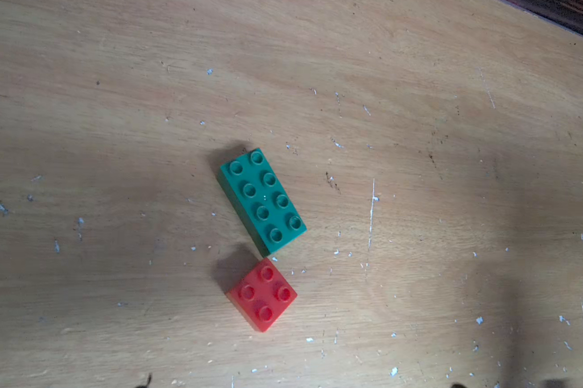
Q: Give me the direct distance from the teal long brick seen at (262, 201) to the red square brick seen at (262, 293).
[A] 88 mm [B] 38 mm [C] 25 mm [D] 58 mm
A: D
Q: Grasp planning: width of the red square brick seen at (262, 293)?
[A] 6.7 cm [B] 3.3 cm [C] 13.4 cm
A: B
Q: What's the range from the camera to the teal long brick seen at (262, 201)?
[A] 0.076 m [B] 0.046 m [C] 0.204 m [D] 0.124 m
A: C
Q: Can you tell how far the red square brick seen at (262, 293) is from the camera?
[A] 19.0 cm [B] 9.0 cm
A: A
